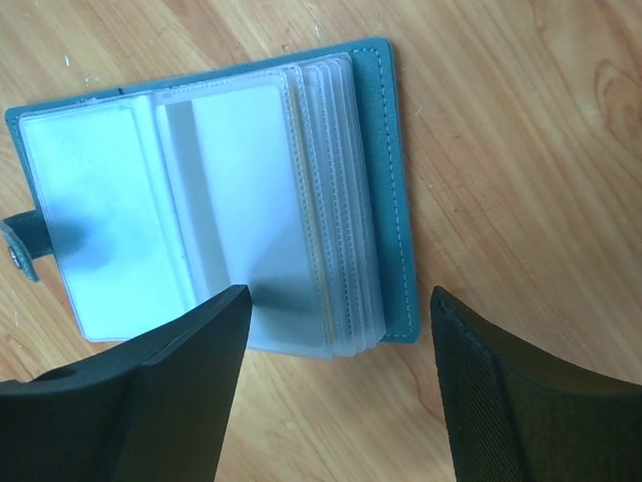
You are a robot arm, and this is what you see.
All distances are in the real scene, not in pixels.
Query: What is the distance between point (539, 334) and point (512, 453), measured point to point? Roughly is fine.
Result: The real-world distance between point (539, 334) and point (512, 453) is approximately 0.09 m.
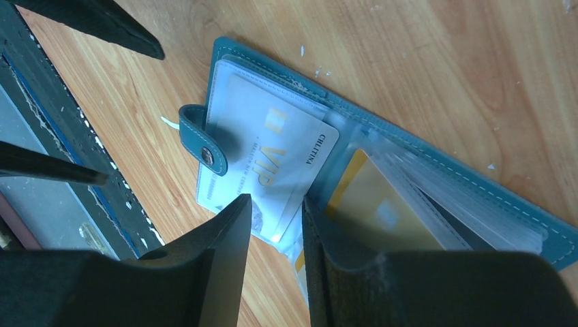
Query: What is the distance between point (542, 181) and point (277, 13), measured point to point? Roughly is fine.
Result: The real-world distance between point (542, 181) and point (277, 13) is approximately 0.11 m.
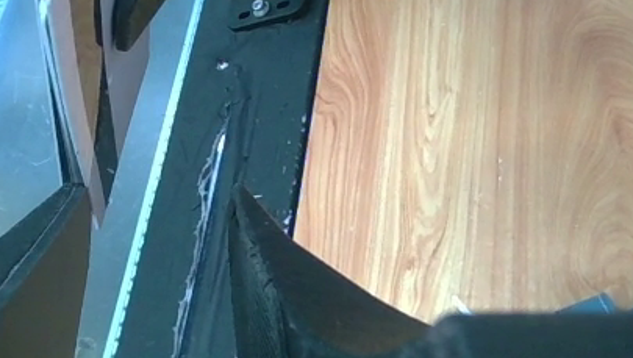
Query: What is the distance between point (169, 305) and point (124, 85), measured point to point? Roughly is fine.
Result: The real-world distance between point (169, 305) and point (124, 85) is approximately 0.31 m.
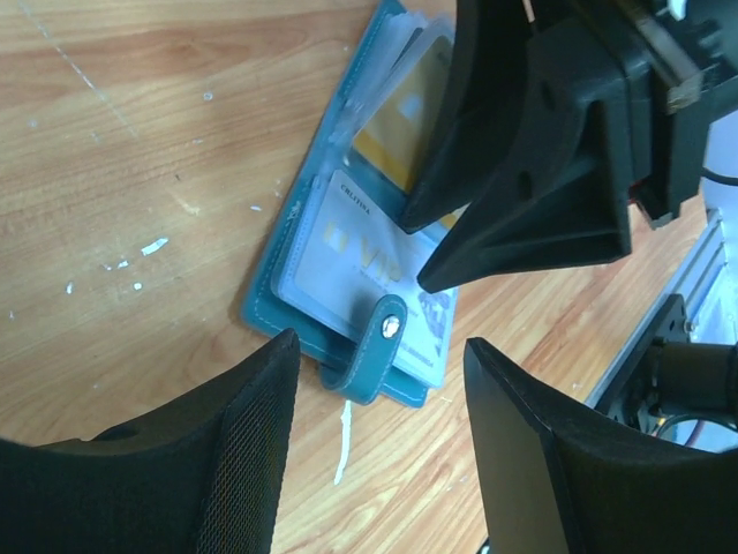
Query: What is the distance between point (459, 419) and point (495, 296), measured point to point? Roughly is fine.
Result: The real-world distance between point (459, 419) and point (495, 296) is approximately 0.07 m.
